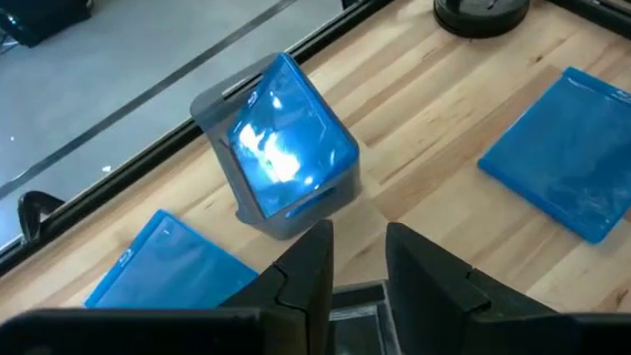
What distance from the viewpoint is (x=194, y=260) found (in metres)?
0.426

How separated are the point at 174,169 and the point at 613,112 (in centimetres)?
54.5

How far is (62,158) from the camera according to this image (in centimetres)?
180.6

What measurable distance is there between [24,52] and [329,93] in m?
2.665

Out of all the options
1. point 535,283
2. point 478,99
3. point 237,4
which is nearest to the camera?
point 535,283

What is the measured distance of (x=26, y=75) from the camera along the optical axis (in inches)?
86.64

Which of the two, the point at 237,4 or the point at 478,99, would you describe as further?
the point at 237,4

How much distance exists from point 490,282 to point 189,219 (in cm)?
43.9

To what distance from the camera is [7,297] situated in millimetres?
468

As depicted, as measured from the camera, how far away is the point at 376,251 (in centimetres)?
38.5

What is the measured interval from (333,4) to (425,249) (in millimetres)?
2011

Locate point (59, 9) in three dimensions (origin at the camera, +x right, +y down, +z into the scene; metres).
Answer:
(-1.580, -1.038, 2.277)

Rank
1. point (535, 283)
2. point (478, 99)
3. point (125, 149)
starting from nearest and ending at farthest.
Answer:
point (535, 283) < point (478, 99) < point (125, 149)

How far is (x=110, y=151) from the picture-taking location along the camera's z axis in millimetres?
1756

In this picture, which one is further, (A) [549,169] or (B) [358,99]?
(B) [358,99]

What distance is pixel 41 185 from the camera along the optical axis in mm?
1746

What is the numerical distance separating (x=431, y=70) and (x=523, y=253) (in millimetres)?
264

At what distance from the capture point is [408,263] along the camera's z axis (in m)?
0.082

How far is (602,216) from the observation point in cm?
33.8

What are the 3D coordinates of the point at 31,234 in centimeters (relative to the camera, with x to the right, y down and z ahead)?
(-36.3, 7.3, 47.4)

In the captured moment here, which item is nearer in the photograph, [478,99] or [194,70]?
[478,99]

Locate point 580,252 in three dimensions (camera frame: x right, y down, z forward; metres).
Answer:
(0.259, 0.073, 0.335)

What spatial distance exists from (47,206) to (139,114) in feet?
4.819
